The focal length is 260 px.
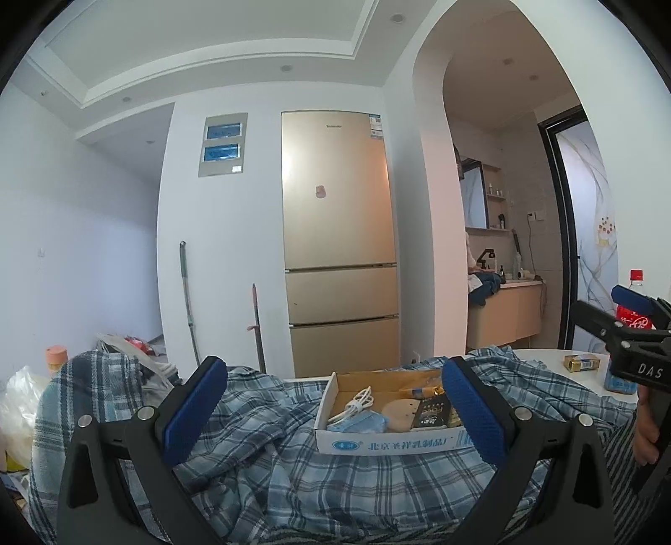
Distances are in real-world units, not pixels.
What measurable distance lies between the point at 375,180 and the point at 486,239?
1259 millimetres

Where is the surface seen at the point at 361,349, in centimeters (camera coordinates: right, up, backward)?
(12.5, -31.7, -119.2)

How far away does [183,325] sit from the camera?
1523mm

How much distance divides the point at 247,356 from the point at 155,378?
1.346 meters

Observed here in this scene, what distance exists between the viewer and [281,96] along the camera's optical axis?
1556 millimetres

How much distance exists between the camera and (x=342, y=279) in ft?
3.833

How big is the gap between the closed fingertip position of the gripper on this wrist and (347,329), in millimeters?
1064

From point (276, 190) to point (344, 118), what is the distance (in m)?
0.671

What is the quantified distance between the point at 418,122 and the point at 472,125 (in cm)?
108.0

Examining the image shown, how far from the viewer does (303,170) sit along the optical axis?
1115mm

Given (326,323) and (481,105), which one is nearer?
(326,323)

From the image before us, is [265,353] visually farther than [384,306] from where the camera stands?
Yes

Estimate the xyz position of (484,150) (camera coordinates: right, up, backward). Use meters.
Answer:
(1.365, 1.218, -1.847)

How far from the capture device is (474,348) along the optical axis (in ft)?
4.745

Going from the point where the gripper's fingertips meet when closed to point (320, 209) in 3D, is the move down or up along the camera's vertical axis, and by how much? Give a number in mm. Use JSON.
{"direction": "up", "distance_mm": 369}

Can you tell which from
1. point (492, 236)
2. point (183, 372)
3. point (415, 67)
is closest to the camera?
point (415, 67)

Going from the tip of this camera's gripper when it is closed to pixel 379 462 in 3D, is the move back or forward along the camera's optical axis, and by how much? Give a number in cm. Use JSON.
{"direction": "forward", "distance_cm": 11.7}

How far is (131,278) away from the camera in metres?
2.528

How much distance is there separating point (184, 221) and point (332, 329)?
1.231m

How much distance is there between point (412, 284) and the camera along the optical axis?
1.599 meters

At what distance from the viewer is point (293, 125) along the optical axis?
1.094 m

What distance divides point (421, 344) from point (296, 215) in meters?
1.051

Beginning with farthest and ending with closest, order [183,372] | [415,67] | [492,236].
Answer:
[492,236] → [183,372] → [415,67]

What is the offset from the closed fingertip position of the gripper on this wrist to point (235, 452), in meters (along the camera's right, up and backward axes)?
(-0.114, -0.160, -0.102)

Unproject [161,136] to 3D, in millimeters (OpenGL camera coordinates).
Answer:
(-1803, 1516, -1898)

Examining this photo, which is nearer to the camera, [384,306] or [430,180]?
[384,306]

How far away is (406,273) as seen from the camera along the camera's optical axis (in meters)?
1.676
